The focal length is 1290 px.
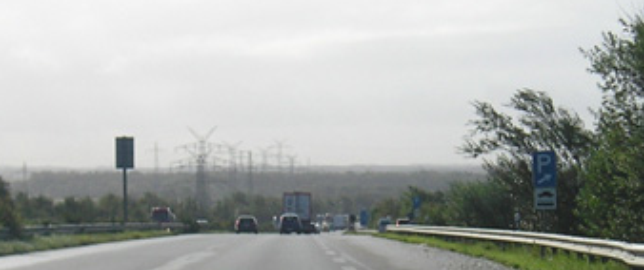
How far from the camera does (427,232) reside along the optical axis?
5685cm

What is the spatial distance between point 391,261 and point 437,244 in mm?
13889

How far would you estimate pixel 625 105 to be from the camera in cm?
3457

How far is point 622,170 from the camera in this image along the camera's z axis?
3390 centimetres

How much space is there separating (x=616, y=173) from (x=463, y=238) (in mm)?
10607

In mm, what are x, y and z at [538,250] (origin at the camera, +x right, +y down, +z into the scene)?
(5352, 2852, 31764)

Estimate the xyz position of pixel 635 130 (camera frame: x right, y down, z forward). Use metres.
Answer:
(7.83, -0.12, 32.04)

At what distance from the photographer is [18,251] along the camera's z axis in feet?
132

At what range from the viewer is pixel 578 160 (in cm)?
5750

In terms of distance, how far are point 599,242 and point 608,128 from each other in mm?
13415

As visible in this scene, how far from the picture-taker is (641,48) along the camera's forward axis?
1211 inches

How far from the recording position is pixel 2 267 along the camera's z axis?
30034 mm

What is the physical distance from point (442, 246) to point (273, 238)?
20158 mm

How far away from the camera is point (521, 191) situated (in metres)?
55.2

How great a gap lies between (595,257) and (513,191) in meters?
29.4

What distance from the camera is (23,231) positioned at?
47719 millimetres

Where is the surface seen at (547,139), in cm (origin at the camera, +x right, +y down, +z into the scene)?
(1003, 21, 5705)
